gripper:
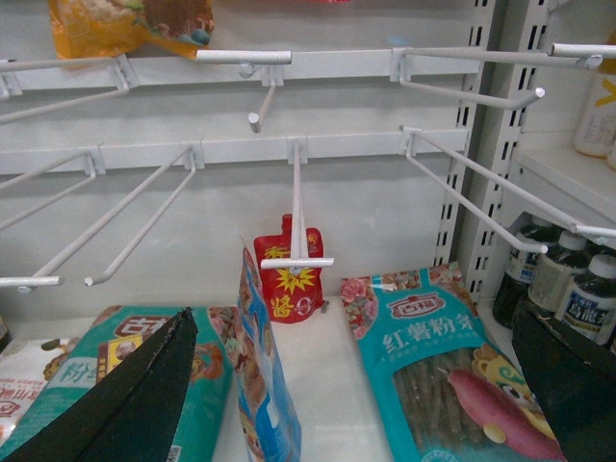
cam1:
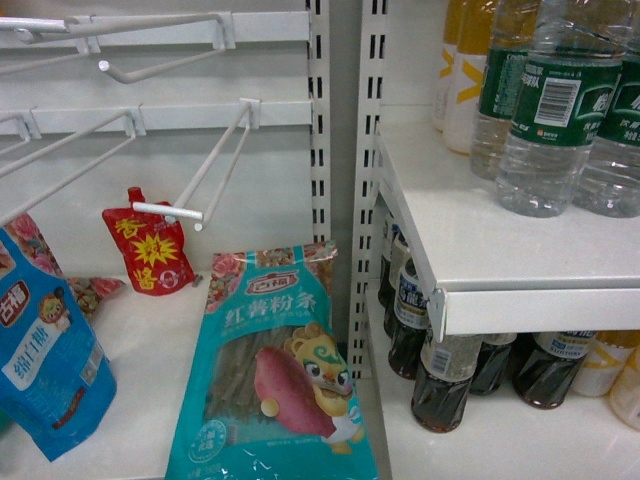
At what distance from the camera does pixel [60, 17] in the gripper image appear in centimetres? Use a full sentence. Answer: The z-distance from the camera to pixel [60, 17] in the gripper image is 38.3cm.
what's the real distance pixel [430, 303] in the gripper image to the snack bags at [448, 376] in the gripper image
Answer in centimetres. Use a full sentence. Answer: Going straight from pixel [430, 303] in the gripper image to the snack bags at [448, 376] in the gripper image covers 13.1cm.
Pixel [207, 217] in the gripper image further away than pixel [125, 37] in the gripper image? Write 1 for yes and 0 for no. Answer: 1
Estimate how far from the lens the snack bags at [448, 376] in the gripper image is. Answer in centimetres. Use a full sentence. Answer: The snack bags at [448, 376] in the gripper image is at a depth of 44.5cm.
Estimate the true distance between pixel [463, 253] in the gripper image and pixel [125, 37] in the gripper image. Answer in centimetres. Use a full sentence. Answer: The vector from pixel [463, 253] in the gripper image to pixel [125, 37] in the gripper image has a length of 57.5cm.
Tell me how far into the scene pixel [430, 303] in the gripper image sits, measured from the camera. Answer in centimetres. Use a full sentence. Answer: Looking through the camera, pixel [430, 303] in the gripper image is about 55.7cm away.
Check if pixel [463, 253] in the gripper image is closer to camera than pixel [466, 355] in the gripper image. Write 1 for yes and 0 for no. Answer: 0
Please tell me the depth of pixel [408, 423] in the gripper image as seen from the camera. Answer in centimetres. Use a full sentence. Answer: In camera coordinates, pixel [408, 423] in the gripper image has a depth of 41.6cm.
